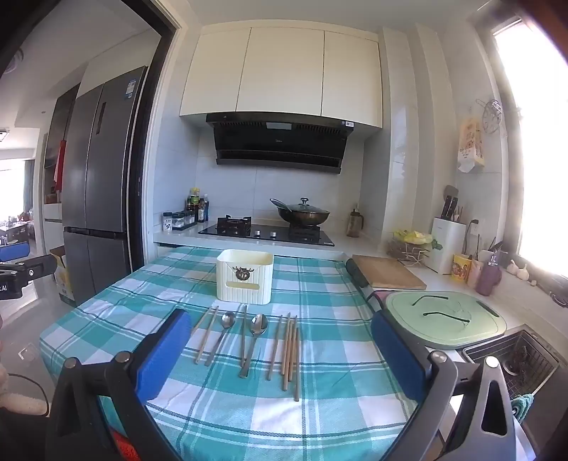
Someone wants to drag the wooden cutting board near x=383, y=272 to the cream utensil box near x=243, y=272. Do they drag it right or left in the picture?
[A] right [B] left
-> [B] left
Looking at the wok, would the green cutting board near x=444, y=319 have to come closer to the camera or go farther from it to end up there?
[A] closer [B] farther
-> [B] farther
Taking the wok as the reference point, is the green cutting board near x=444, y=319 to the right or to the left in the picture?
[A] right [B] left
-> [A] right
vertically in the picture, does the green cutting board near x=444, y=319 go down or up to reach the wok?
[A] up [B] down
-> [A] up
The wooden cutting board near x=383, y=272 is the goal; which way does the wok move relative to the camera: farther or closer?
[A] farther [B] closer
-> [B] closer
Does the width of the cream utensil box near x=243, y=272 fall short of 0.1m?
[A] No [B] Yes
-> [A] No
